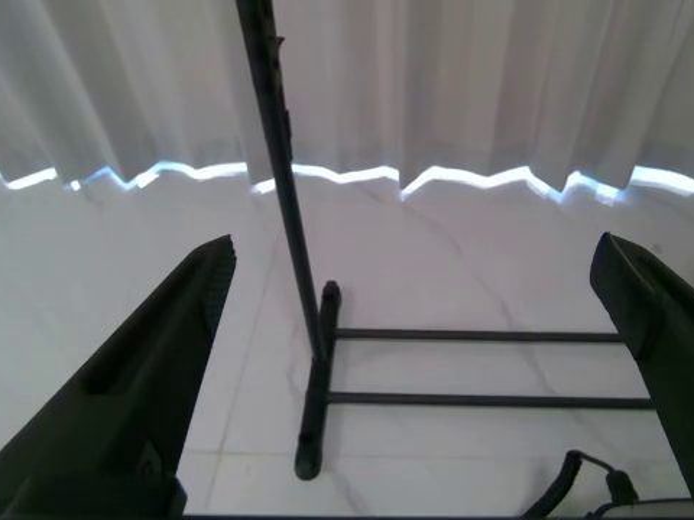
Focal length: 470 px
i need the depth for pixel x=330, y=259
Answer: Pixel x=330, y=259 sits about 44.3 inches away.
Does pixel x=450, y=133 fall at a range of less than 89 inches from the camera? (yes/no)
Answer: yes
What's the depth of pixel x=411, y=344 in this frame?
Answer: It's 36.5 inches away.
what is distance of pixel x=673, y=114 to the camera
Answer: 45.3 inches from the camera.
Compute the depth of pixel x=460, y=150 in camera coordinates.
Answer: 50.6 inches.
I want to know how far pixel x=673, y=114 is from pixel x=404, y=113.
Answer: Estimated: 27.6 inches.
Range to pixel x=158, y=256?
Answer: 45.8 inches, roughly.
